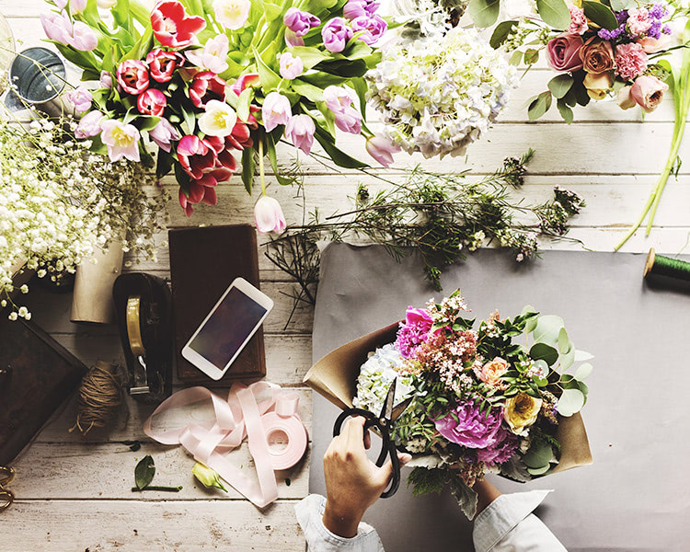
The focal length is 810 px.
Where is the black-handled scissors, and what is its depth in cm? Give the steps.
Pixel: (383, 431)
Opposite edges: (393, 380), (393, 494)
Size in the image = 494 − 380 = 114 px
Real size ≈ 13.5 cm
Depth = focal length × real size ÷ size in the image = 810 × 13.5 ÷ 114 = 95.9 cm
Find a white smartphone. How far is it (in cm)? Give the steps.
Pixel: (227, 328)
Opposite edges: (199, 368), (257, 289)
Size in the image = √((257 − 199)² + (368 − 289)²) = 98 px
Real size ≈ 14.5 cm
Depth = focal length × real size ÷ size in the image = 810 × 14.5 ÷ 98 = 119.8 cm
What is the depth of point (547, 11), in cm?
101.3
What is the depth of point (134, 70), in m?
0.91
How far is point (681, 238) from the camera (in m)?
1.24
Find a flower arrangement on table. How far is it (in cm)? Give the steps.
Pixel: (477, 395)
Opposite edges: (357, 395), (587, 393)
Size in the image = √((587 − 357)² + (395 − 393)²) = 230 px
Real size ≈ 26.5 cm
Depth = focal length × real size ÷ size in the image = 810 × 26.5 ÷ 230 = 93.3 cm
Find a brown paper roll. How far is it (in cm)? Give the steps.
Pixel: (97, 286)
Opposite edges: (86, 321), (112, 242)
Size in the image = √((112 − 86)² + (321 − 242)²) = 83 px
Real size ≈ 12.2 cm
Depth = focal length × real size ÷ size in the image = 810 × 12.2 ÷ 83 = 119.1 cm
